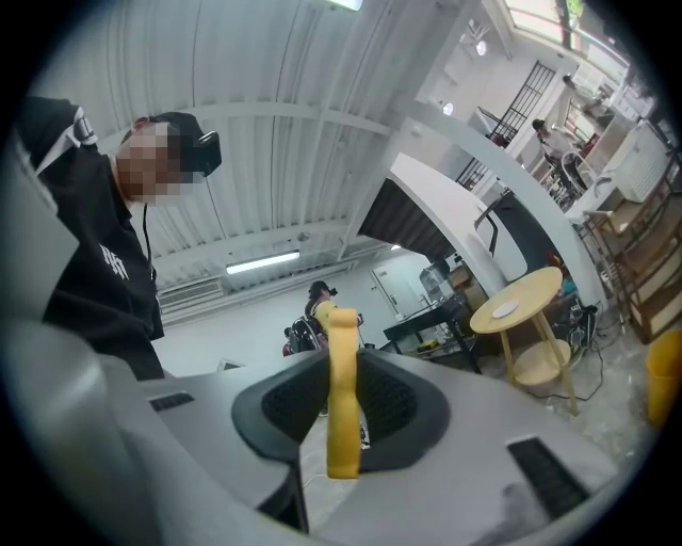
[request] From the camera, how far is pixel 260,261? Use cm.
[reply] Maybe 213.1 cm.
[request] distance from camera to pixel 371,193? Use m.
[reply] Looks like 2.133 m.
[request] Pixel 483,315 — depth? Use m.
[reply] About 0.702 m.
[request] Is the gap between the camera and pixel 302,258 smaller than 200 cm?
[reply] Nope.
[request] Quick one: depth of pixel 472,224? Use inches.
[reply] Its depth is about 72.7 in.
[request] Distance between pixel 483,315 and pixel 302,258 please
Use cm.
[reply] Roughly 299.3 cm in a straight line.
